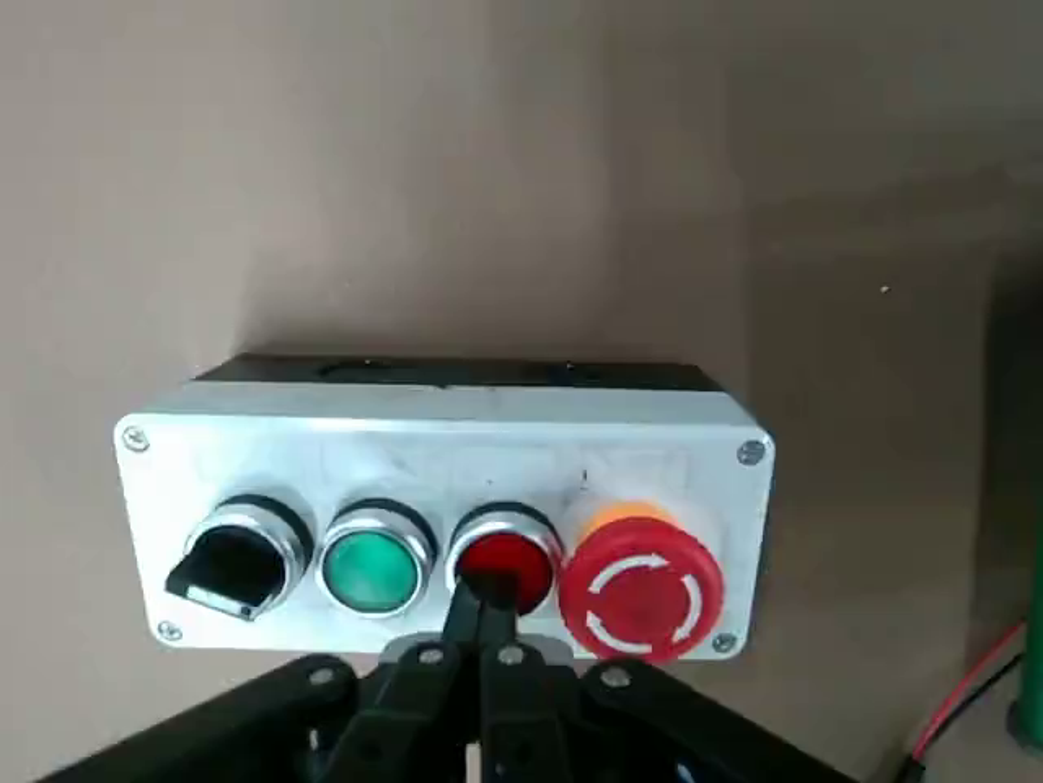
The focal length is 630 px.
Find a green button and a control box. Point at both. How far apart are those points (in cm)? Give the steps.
Green button: pixel (367, 570), depth ≈ 15.8 cm
Control box: pixel (313, 496), depth ≈ 16.4 cm
Difference in the image plane ≈ 2.3 cm
Depth difference = 16.4 - 15.8 = 0.6 cm
Straight-line distance = √(difference in the image plane² + depth difference²) = √(2.3² + 0.6²) = 2.4 cm
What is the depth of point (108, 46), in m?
0.193
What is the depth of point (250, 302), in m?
0.215
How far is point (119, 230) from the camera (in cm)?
20.9
